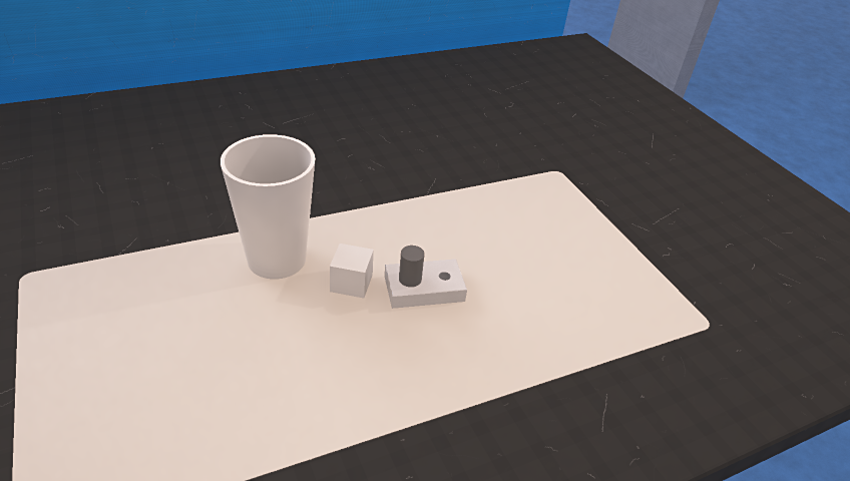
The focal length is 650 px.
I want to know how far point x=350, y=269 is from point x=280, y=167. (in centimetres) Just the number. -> 10.7
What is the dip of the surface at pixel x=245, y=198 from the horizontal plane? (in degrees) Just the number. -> 84
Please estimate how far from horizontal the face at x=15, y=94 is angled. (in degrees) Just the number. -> 90
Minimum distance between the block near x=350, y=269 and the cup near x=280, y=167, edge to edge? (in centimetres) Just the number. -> 2.8
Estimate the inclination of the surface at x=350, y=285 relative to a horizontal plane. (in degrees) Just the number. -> 90
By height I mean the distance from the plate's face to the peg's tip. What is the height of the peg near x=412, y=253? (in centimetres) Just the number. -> 3.0
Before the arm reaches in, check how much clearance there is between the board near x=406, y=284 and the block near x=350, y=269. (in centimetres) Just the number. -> 1.1
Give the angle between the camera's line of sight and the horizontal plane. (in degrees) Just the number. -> 40
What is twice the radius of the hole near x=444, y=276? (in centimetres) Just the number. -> 1.1
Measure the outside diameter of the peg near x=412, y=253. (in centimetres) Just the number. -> 2.0
